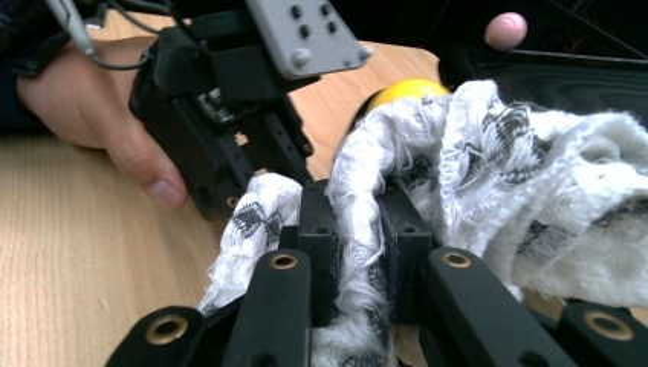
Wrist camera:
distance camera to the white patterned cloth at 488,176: 8.7 cm
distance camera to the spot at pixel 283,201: 9.8 cm
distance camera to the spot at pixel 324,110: 35.0 cm
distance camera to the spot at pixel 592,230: 8.3 cm
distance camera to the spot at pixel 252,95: 15.9 cm
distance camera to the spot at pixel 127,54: 18.3 cm
